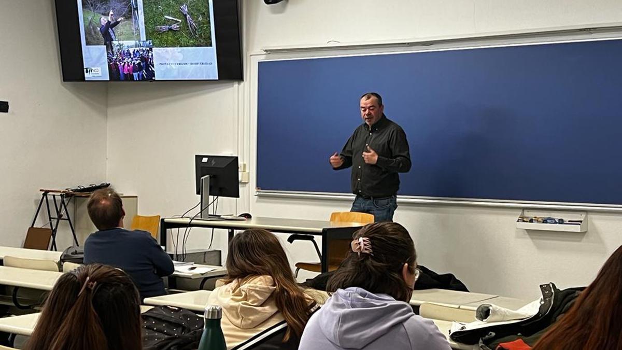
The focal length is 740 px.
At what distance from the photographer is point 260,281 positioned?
8.95 feet

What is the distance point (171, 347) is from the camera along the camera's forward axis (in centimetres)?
264

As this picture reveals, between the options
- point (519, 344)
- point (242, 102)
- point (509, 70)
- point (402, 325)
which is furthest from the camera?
point (242, 102)

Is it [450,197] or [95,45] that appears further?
[95,45]

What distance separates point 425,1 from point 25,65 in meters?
4.44

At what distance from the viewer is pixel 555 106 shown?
20.0 feet

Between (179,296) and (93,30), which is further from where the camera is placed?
(93,30)

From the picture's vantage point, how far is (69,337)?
1.45 m

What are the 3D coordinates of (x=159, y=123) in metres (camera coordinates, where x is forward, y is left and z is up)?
(8.58, 1.76, 0.60)

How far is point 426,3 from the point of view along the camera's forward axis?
6.81 metres

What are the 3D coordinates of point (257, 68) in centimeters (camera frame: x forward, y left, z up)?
(777, 56, 112)

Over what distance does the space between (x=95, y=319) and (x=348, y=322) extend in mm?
729

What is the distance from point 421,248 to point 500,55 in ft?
6.11

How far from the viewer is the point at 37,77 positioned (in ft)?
27.3

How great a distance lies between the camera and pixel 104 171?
358 inches

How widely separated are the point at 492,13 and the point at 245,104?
9.11ft

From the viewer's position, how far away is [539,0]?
6.25 metres

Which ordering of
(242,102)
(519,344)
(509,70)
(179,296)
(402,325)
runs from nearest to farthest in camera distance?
(402,325)
(519,344)
(179,296)
(509,70)
(242,102)

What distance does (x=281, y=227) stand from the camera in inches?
210

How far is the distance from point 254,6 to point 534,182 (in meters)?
3.51

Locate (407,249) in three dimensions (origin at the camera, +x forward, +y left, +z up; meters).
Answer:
(2.18, -0.28, -0.22)

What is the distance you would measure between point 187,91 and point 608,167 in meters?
4.56
